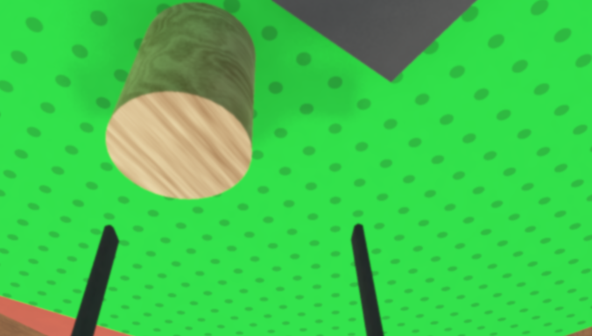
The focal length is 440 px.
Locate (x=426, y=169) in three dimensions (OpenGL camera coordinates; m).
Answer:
(0.062, -0.001, -0.213)

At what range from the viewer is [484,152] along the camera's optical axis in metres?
0.207

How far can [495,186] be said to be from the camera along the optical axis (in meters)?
0.223

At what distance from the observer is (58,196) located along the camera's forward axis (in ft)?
0.705

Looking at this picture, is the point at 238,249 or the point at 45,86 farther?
the point at 238,249

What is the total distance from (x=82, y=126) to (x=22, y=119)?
25mm

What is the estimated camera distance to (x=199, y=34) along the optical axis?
0.135 m

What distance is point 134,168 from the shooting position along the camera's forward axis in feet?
0.428

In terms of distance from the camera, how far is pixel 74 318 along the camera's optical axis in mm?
303

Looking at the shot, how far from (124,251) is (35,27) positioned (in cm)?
13.8

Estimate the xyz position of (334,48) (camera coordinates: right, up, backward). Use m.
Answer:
(0.014, 0.044, -0.165)

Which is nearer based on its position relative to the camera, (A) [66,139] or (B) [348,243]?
(A) [66,139]

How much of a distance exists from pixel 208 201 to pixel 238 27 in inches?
3.91

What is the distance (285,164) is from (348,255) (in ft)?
0.275

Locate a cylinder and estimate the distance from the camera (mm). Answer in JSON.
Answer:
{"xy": [186, 104], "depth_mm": 115}

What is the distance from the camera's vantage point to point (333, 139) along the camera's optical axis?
19.7 cm

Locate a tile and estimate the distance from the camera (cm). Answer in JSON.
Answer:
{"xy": [385, 0], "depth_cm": 14.3}

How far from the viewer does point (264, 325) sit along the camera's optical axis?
12.60 inches

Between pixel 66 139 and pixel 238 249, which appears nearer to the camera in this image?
pixel 66 139
